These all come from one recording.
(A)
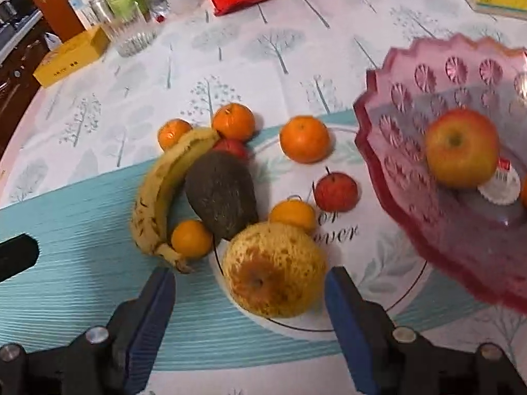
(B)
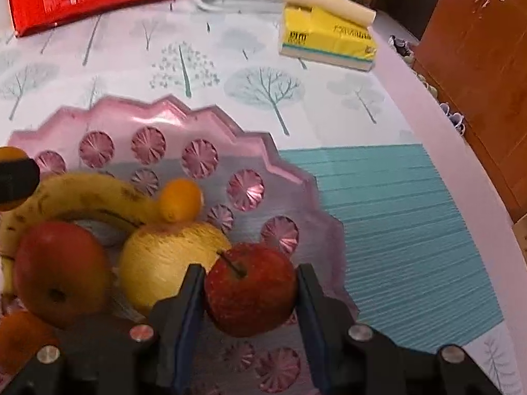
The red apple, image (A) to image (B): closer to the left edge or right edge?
left edge

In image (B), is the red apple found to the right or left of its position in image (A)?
left

